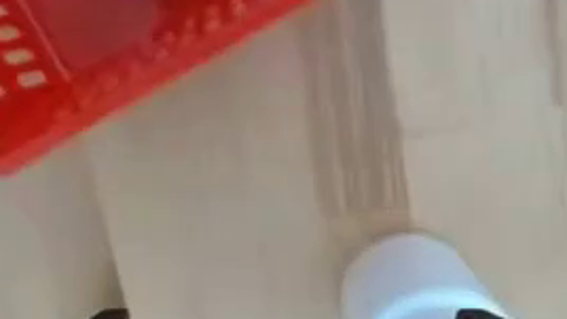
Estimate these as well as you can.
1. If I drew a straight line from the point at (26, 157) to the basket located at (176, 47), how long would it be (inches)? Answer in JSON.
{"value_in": 1.7}
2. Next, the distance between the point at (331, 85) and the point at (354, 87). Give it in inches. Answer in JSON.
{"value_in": 0.3}
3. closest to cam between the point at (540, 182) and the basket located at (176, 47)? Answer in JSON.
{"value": "basket located at (176, 47)"}
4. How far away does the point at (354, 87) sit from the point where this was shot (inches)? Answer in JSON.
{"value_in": 8.1}
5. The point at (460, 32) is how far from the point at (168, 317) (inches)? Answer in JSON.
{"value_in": 4.9}
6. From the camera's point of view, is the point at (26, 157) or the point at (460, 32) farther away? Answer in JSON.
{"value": "point at (460, 32)"}
